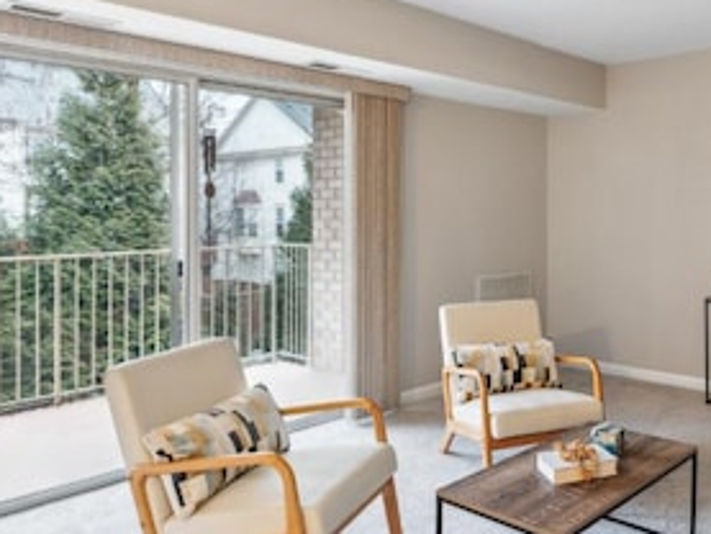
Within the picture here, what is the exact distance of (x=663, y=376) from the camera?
4.67m

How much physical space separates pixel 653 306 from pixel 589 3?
2.34 m

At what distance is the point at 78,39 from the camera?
3168 millimetres

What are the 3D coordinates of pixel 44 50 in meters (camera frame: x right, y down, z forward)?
(-1.25, -0.93, 3.24)

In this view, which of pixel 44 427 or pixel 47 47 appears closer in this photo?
pixel 47 47

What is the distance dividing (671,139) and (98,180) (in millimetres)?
3560

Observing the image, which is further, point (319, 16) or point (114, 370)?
point (319, 16)

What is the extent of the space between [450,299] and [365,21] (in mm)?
2113

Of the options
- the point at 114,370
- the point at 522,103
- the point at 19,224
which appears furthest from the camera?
the point at 522,103

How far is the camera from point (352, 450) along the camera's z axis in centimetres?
263

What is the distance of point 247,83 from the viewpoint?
3.86m

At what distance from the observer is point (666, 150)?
4.50 meters

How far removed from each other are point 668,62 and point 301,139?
260cm

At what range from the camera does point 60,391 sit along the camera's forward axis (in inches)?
174

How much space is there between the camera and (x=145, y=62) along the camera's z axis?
345 centimetres

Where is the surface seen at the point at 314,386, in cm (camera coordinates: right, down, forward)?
(-21, 77, 477)

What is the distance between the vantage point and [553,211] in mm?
5340

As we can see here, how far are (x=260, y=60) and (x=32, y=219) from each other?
52.5 inches

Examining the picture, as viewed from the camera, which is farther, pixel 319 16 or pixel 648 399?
pixel 648 399

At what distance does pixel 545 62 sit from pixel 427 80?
3.08 ft

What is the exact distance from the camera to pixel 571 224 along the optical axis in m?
5.21

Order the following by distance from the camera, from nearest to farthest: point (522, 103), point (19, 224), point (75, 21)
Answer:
1. point (75, 21)
2. point (19, 224)
3. point (522, 103)

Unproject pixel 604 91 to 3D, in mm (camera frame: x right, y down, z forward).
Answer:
(1895, -1339, 4832)
